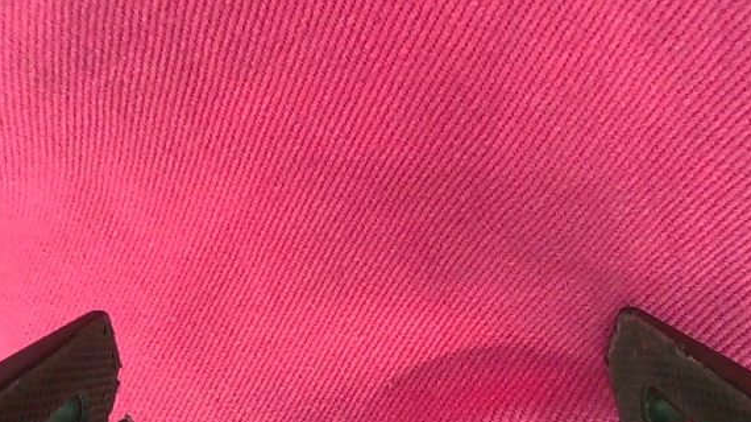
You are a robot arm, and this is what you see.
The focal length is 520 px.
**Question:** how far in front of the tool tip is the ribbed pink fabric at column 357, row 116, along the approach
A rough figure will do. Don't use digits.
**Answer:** two centimetres

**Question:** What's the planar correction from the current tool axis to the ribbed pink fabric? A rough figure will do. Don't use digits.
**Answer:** zero centimetres left, four centimetres up

